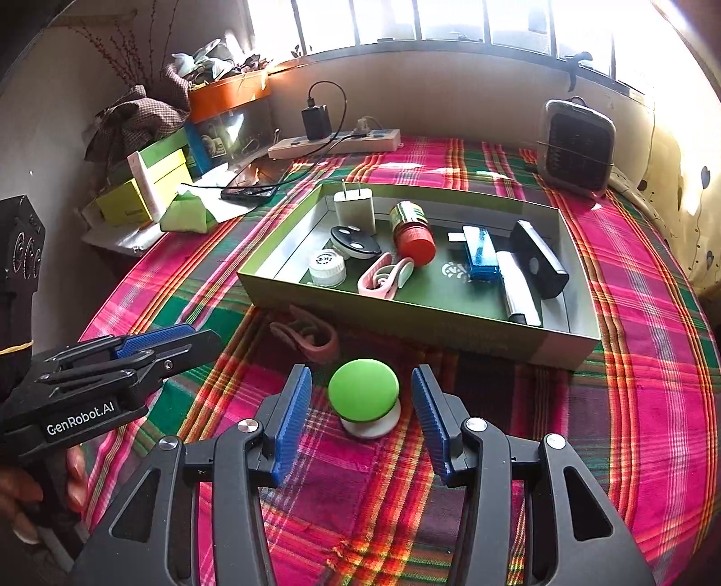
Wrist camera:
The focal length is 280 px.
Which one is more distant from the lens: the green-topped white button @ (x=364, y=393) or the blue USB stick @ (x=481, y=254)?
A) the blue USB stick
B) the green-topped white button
A
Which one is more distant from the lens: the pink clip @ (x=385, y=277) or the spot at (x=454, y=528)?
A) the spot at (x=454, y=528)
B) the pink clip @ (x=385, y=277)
B
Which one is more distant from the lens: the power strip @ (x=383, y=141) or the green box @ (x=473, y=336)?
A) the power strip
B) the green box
A
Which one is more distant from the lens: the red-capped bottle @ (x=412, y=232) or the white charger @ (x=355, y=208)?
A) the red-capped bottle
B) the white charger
B
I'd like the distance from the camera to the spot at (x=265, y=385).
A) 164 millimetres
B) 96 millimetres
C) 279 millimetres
A
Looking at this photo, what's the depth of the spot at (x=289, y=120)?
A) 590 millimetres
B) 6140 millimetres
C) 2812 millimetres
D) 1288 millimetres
A
